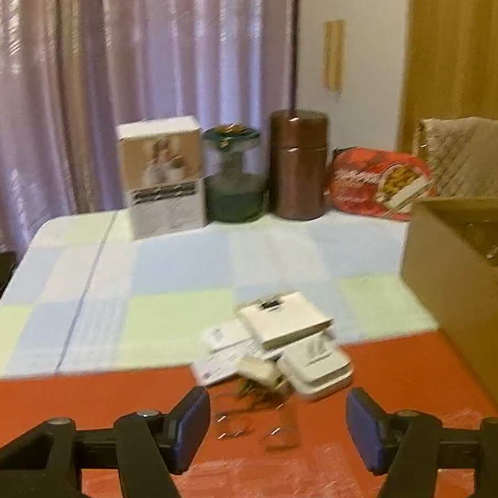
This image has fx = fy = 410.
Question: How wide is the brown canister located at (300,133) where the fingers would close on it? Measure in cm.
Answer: 10.2

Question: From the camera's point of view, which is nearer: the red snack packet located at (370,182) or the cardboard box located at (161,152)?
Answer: cardboard box

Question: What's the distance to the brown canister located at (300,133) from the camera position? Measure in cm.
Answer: 65.8

